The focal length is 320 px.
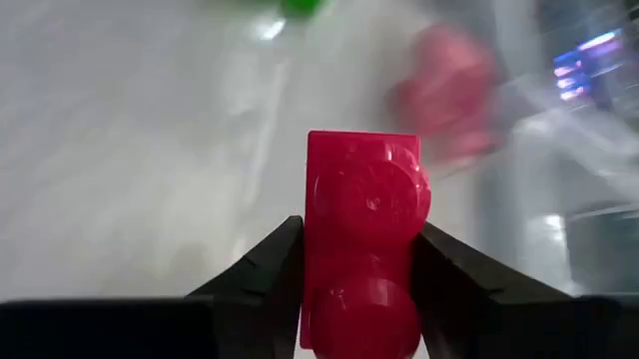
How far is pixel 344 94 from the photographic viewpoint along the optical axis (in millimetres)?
339

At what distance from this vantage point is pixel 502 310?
0.178 feet

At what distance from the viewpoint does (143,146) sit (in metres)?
0.23

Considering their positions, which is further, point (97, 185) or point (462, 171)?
point (462, 171)

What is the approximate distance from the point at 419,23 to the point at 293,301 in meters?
0.46

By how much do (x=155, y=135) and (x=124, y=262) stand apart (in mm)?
90

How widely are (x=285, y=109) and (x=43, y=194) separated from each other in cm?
18.5

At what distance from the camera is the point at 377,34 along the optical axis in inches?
15.54

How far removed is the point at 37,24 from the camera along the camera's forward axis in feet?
0.71

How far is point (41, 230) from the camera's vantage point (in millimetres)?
186

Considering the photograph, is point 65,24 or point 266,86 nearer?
point 65,24

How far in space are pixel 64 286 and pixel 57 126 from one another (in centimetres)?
10.0

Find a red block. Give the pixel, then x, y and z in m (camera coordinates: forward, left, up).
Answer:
(364,239), at (0.082, -0.012, -0.015)

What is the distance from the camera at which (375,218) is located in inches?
3.17

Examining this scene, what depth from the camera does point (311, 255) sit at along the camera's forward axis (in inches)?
3.47

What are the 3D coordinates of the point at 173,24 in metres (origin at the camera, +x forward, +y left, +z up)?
(0.267, 0.120, 0.129)

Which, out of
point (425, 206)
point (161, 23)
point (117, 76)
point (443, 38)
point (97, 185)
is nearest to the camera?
point (425, 206)

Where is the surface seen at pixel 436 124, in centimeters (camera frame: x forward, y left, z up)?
(37.8, -13.9, 6.5)
